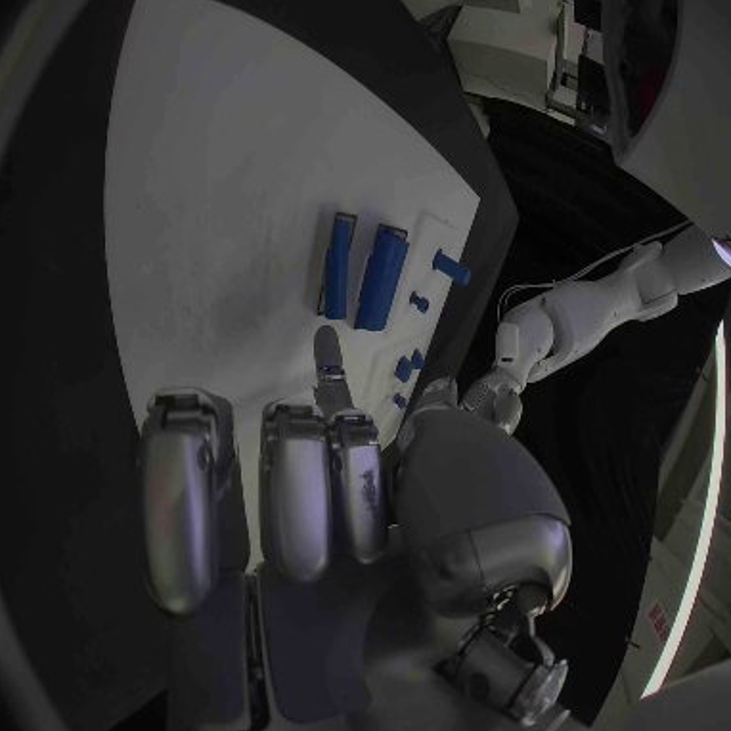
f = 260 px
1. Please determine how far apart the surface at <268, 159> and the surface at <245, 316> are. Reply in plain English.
The actual distance between the surface at <268, 159> and the surface at <245, 316> is close to 2.7 inches.
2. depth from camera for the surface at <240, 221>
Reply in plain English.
The depth of the surface at <240, 221> is 4.4 inches.
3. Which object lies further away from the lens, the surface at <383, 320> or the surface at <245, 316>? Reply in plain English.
Comparing how far the surface at <383, 320> and the surface at <245, 316> are from the camera, the farther is the surface at <383, 320>.
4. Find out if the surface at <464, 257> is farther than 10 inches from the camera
Yes.
